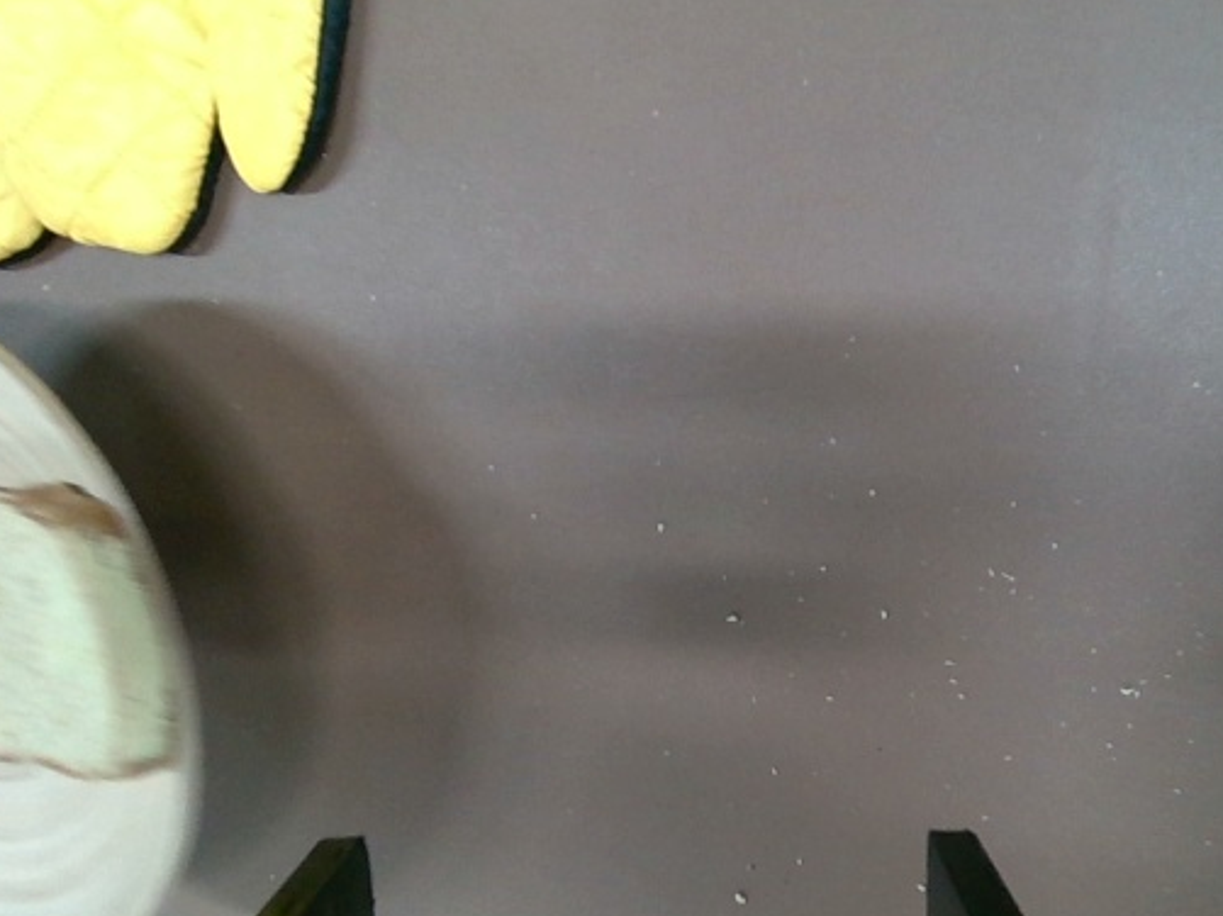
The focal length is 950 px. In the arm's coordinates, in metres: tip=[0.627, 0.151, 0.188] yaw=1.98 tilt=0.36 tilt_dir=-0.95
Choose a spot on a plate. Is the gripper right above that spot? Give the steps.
Plate: pixel (54, 868)
Going straight down, the gripper lands at: (860, 579)
Gap right in the picture ≈ -0.343 m
Gap up in the picture ≈ -0.142 m
Picture right, in the arm's axes = (cos(yaw), sin(yaw)) = (cos(1.98), sin(1.98)) = (-0.398, 0.917)
Picture up, in the arm's axes = (-sin(yaw), cos(yaw)) = (-0.917, -0.398)
Move = gap right × picture right + gap up × picture up = -0.343 × (-0.398, 0.917) + (-0.142) × (-0.917, -0.398) = (0.267, -0.258) m
Target = tip + move = (0.627, 0.151) + (0.267, -0.258) = (0.894, -0.107) m
Distance to move = √(0.267² + (-0.258)²) = 0.371 m
Lined up (within 0.02 m)? 0.371 ≥ 0.02, so no
